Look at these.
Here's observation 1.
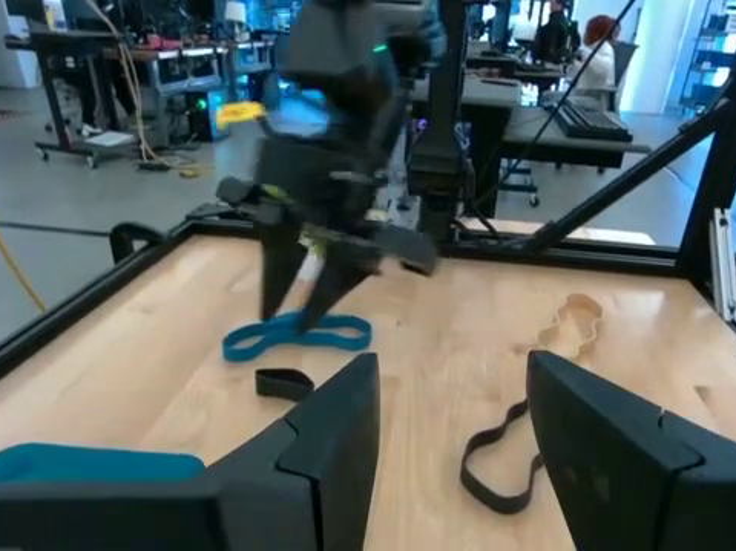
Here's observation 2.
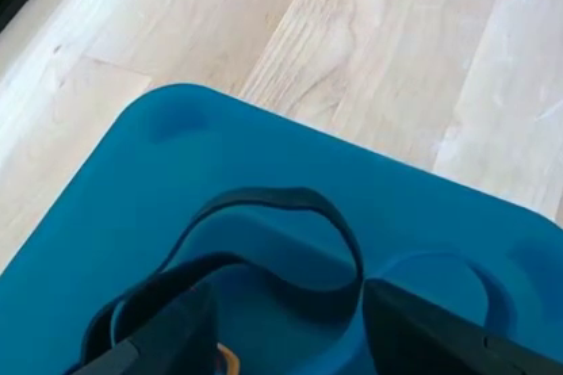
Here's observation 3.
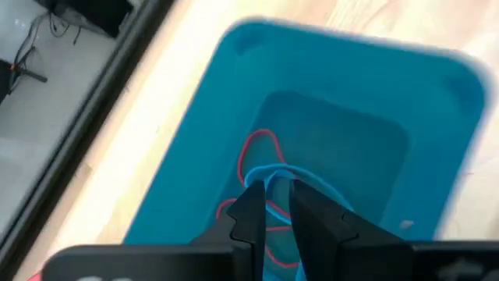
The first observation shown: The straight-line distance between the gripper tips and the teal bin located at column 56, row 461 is 288 mm.
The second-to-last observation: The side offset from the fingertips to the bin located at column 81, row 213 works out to 82 mm to the left.
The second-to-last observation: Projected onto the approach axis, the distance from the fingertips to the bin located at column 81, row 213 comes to 81 mm.
